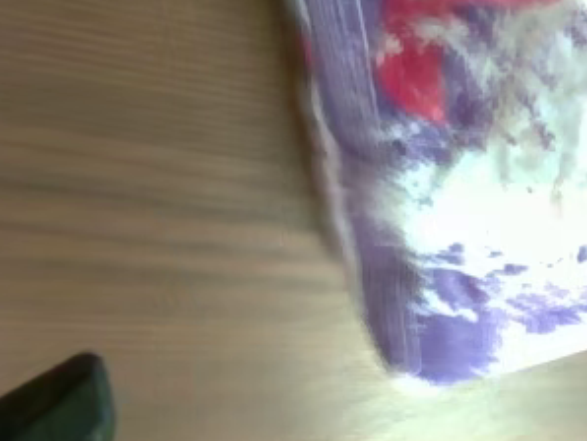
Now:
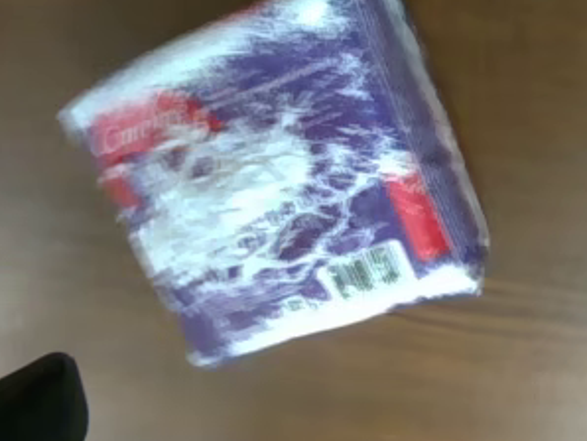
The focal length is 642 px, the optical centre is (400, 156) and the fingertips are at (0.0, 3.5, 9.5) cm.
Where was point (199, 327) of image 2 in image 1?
[465, 335]
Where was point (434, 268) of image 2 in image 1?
out of view
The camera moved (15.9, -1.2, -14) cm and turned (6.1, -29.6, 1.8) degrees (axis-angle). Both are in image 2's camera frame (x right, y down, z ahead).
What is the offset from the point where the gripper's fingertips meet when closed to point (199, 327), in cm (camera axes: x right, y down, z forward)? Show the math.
In image 1: (465, 335)
Lens distortion: small
Corrected for the turn = (465, 335) rotated by (-6.1, 29.6, -1.8) degrees = (878, 455)
Disparity in x = 878 − 199 = 679 px
Pixels from centre = 878 − 400 = 478 px
Depth = (focal length × move right − pixels from centre × move ahead) ÷ disparity = (642 × 15.9 − 478 × (-14)) ÷ 679 = (10207.8 − (-6692)) ÷ 679 = 16899.8 ÷ 679 = 24.9 cm
Right of the camera = (x − centre x) × depth ÷ focal length = (199 − 400) × 24.9 ÷ 642 = -7.8 cm
Down from the camera = (y − centre y) × depth ÷ focal length = (327 − 156) × 24.9 ÷ 642 = 6.6 cm
Offset = (right, down, depth) − fingertips = (-7.8, 6.6, 24.9) − (0.0, 3.5, 9.5) = (-7.8, 3.1, 15.4) cm
Between the fingers? no
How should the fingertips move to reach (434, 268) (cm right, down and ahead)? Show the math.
In image 1: out of view, so can't triangulate
Depth by eye ≈ 22.8 cm
Right of the camera = (x − centre x) × depth ÷ focal length = (434 − 400) × 22.8 ÷ 642 = 1.2 cm
Down from the camera = (y − centre y) × depth ÷ focal length = (268 − 156) × 22.8 ÷ 642 = 4.0 cm
Offset = (right, down, depth) − fingertips = (1.2, 4.0, 22.8) − (0.0, 3.5, 9.5) = (1.2, 0.5, 13.3) cm
Between the fingers? no
